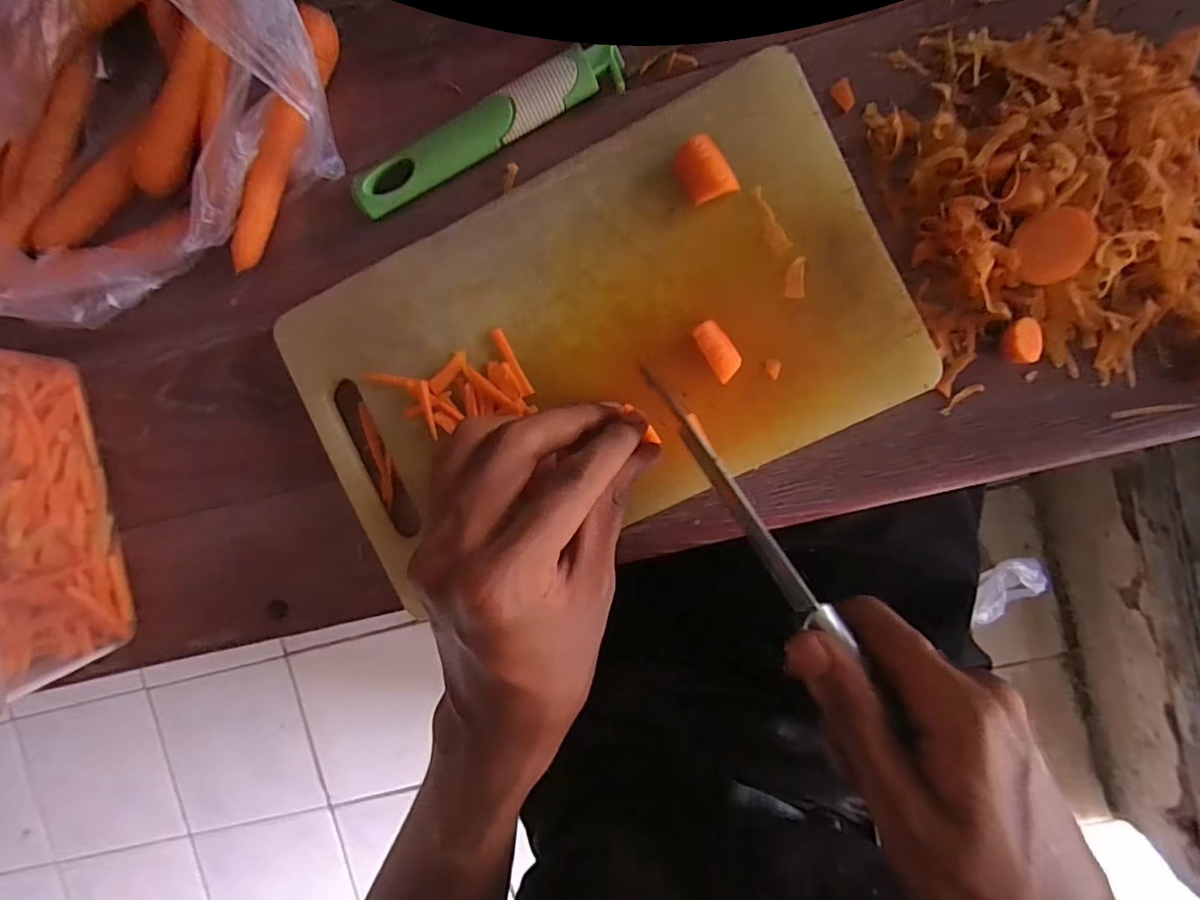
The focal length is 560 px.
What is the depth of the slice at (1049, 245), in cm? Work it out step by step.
Opposite edges: (1010, 244), (1097, 244)
Actual size ≈ 3.2 cm
Size in the image = 1097 − 1010 = 87 px
Depth = focal length × actual size / size in the image = 560 × 3.2 / 87 = 20.6 cm
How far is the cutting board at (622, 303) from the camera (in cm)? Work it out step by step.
Opposite edges: (332, 467), (866, 210)
Actual size ≈ 24.6 cm
Size in the image = √((866 − 332)² + (467 − 210)²) = 593 px
Depth = focal length × actual size / size in the image = 560 × 24.6 / 593 = 23.2 cm
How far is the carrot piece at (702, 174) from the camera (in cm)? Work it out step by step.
Opposite edges: (689, 138), (720, 197)
Actual size ≈ 2.6 cm
Size in the image = √((720 − 689)² + (197 − 138)²) = 67 px
Depth = focal length × actual size / size in the image = 560 × 2.6 / 67 = 21.7 cm
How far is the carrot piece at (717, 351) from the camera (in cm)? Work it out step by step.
Opposite edges: (700, 323), (734, 376)
Actual size ≈ 2.5 cm
Size in the image = √((734 − 700)² + (376 − 323)²) = 63 px
Depth = focal length × actual size / size in the image = 560 × 2.5 / 63 = 22.2 cm
